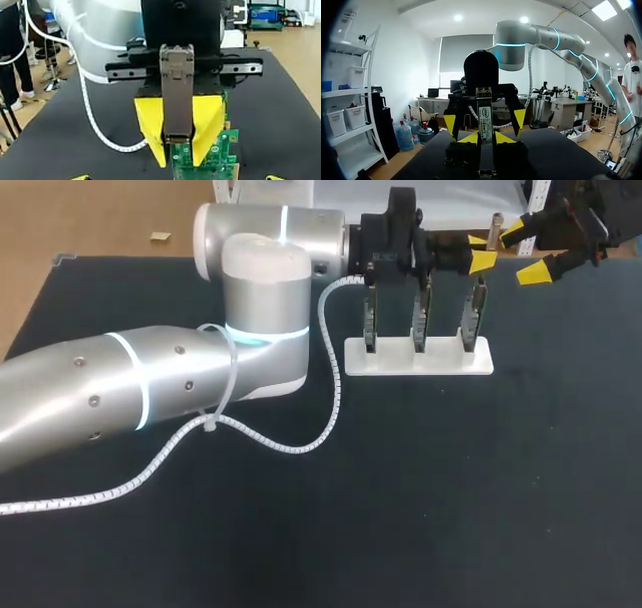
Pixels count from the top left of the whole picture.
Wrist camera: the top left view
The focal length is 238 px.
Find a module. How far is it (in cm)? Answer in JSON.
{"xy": [176, 91], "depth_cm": 10.4}
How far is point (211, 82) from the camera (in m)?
0.165
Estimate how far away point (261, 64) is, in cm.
19.6
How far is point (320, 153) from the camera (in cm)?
36.0
